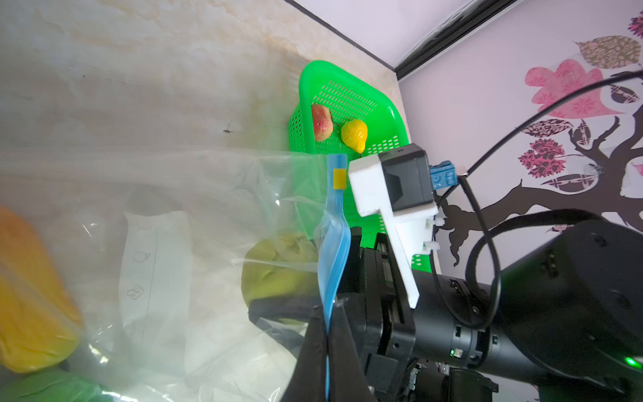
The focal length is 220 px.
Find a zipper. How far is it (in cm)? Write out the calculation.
Pixel: (334, 251)
Endpoints: (321, 242), (350, 245)
Span in pixels = sqrt((350 - 321)**2 + (245 - 242)**2) = 29 px
Actual span ~ 1.3 cm
Distance from the camera = focal length * actual span / span in pixels = 220 * 1.3 / 29 = 9.9 cm
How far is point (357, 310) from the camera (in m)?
0.129
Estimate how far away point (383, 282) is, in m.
0.150
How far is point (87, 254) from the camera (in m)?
0.200
